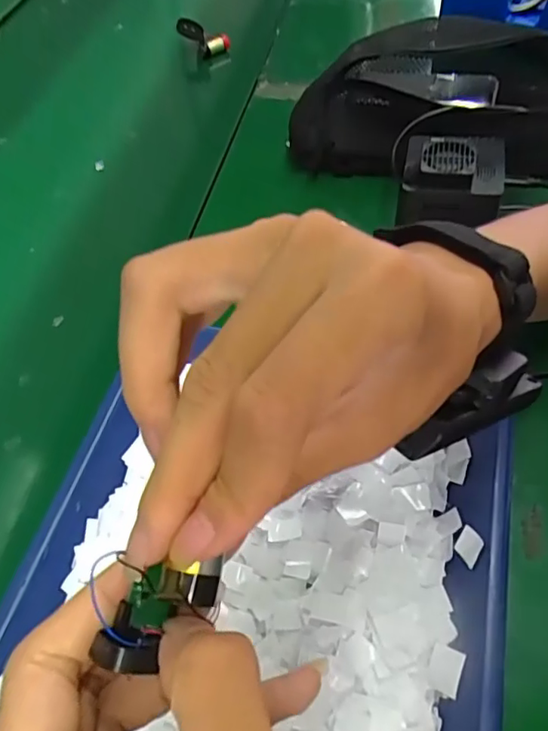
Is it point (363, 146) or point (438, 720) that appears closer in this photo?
point (438, 720)

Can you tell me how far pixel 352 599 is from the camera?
290mm

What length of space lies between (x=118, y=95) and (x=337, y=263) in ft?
2.387

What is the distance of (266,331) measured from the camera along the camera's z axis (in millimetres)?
138

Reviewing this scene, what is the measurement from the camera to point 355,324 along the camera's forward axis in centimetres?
12.4

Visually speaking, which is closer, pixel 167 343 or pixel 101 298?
pixel 167 343

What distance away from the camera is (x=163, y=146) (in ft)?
2.589

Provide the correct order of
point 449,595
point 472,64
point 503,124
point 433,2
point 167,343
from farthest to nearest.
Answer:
point 433,2, point 472,64, point 503,124, point 449,595, point 167,343

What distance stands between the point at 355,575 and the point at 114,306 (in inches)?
11.49

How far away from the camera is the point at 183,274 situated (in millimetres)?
142

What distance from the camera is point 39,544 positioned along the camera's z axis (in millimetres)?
304

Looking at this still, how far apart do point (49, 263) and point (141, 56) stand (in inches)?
15.22

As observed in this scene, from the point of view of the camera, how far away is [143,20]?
0.736 m

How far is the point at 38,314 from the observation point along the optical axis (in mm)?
455

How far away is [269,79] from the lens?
623mm

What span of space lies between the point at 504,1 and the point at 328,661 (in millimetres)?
666

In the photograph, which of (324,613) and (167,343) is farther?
(324,613)

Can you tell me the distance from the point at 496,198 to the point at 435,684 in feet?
1.108

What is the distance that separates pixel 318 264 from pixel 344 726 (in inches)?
8.96

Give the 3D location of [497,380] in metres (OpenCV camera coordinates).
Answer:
(0.085, 0.006, 0.209)

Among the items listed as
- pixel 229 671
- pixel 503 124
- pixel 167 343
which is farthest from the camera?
pixel 503 124

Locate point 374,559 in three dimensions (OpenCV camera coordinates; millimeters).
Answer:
(56, 108, 303)

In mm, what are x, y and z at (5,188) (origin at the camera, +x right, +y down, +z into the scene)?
(-269, -178, 547)
